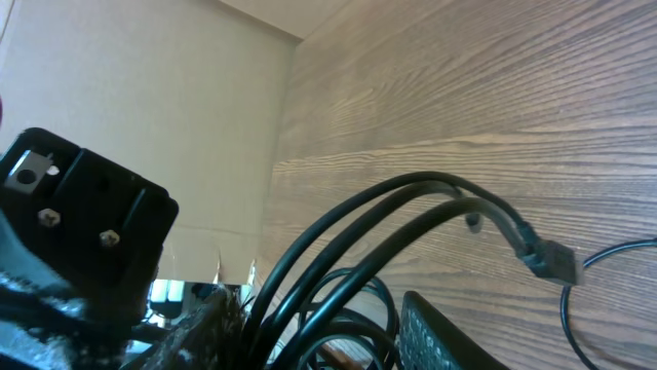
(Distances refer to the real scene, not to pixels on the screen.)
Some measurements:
<question>The spot at pixel (x=596, y=87) from the spot at pixel (x=437, y=33), distance? A rough figure will do.</question>
<answer>Around 254 mm.</answer>
<question>The spot at pixel (x=255, y=115) from the spot at pixel (x=424, y=23), distance? A rough figure will do.</question>
<answer>Around 601 mm.</answer>
<question>The spot at pixel (x=503, y=268) from the spot at pixel (x=211, y=239), distance? A rough figure will do.</question>
<answer>Around 783 mm.</answer>
